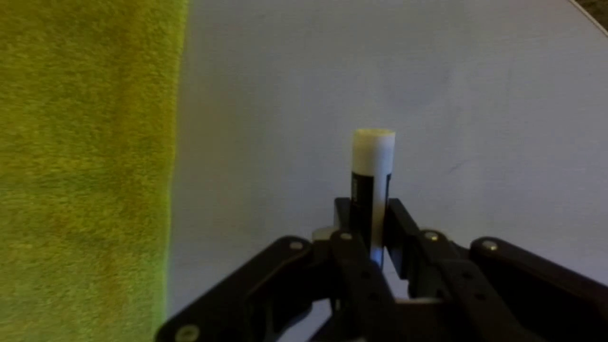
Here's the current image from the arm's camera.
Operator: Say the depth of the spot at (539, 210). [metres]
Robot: ~0.222 m
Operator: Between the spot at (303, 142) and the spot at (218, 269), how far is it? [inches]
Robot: ~3.8 in
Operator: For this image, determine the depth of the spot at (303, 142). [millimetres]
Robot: ~196 mm
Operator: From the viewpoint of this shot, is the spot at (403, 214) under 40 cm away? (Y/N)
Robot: Y
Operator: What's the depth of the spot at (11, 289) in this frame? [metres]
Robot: ~0.208 m
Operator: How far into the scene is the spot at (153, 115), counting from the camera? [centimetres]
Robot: ~18.3 cm
